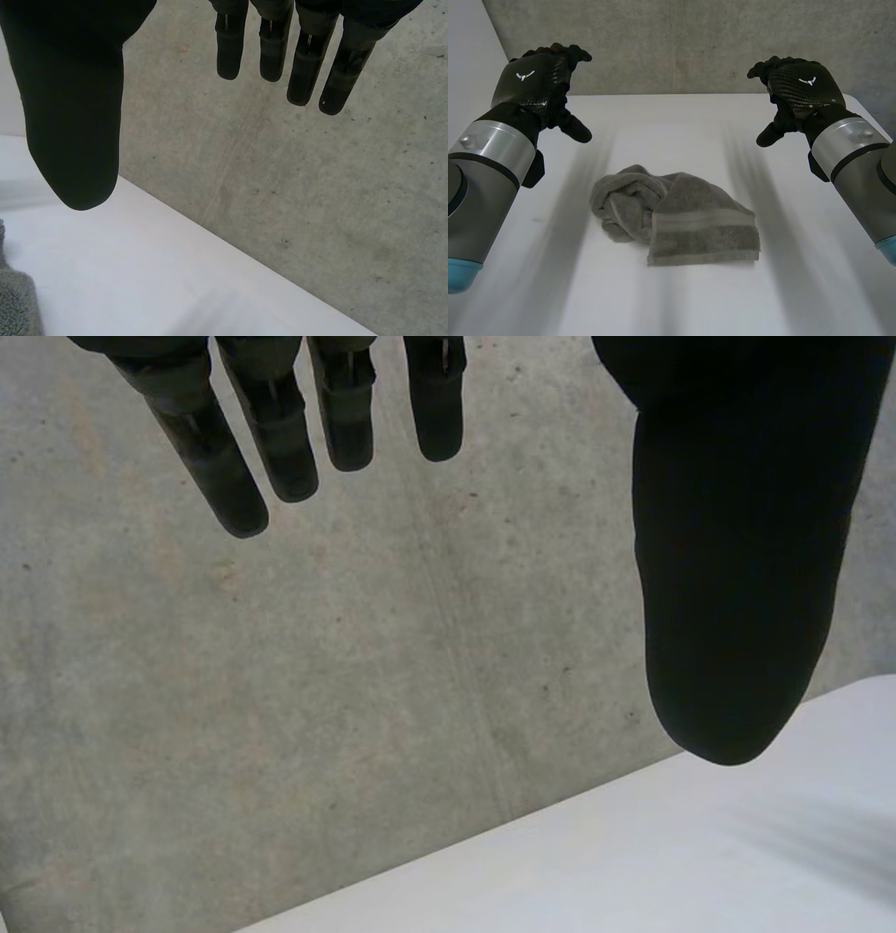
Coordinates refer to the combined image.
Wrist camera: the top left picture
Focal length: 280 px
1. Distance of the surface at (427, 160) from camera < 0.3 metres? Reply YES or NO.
NO.
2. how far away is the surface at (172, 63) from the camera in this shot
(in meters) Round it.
0.76
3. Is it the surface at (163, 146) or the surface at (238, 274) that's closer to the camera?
surface at (238, 274)
